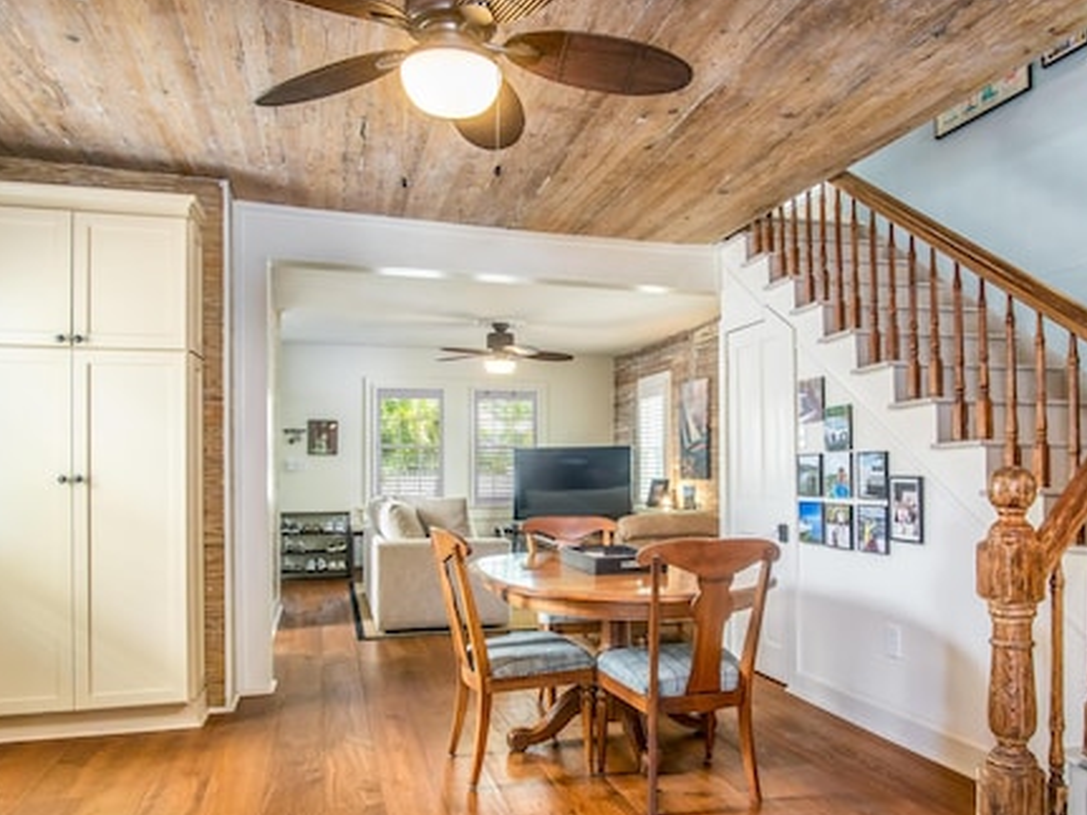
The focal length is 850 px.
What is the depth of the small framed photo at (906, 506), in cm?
346.6
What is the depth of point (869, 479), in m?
3.69
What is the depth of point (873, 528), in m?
3.69
